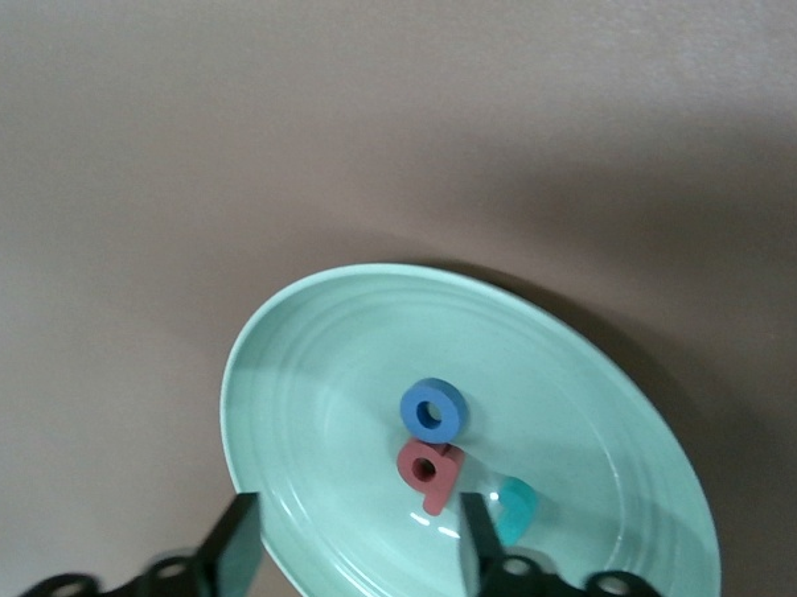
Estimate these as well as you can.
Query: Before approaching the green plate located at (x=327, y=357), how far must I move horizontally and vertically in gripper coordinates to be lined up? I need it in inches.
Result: 0.6 left and 1.7 up
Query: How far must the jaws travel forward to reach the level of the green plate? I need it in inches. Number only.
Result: 1.9
